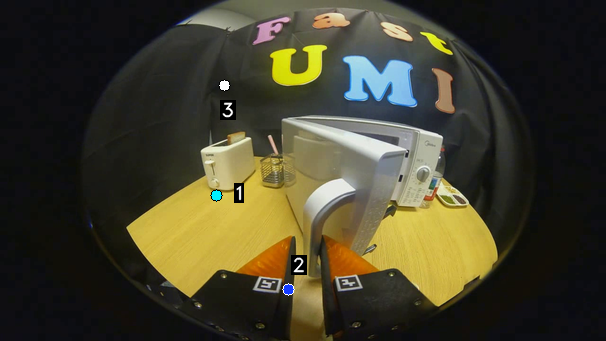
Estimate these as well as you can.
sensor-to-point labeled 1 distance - 48 centimeters
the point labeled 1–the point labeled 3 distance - 79 centimeters
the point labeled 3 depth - 71 centimeters
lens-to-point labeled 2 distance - 7 centimeters
